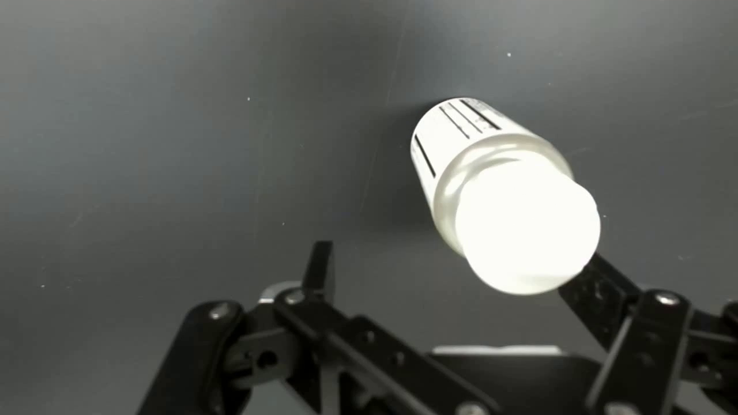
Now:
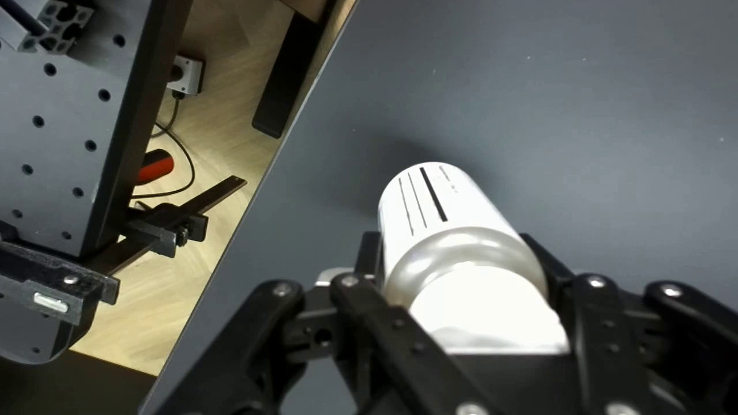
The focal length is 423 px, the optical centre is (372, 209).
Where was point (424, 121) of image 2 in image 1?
out of view
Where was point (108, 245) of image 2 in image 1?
out of view
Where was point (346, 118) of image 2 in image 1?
out of view
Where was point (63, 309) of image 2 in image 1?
out of view
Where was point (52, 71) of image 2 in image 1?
out of view
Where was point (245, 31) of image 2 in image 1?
out of view
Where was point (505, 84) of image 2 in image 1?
out of view
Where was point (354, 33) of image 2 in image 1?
out of view
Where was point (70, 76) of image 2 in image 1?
out of view
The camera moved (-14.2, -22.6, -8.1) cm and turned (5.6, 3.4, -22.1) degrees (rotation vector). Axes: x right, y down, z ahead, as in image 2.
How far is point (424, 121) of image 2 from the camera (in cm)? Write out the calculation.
Same point in image 1: out of view, so can't triangulate
Depth by eye ≈ 23.4 cm
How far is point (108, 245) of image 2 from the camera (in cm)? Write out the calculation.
Same point in image 1: out of view, so can't triangulate
Depth by eye ≈ 28.1 cm
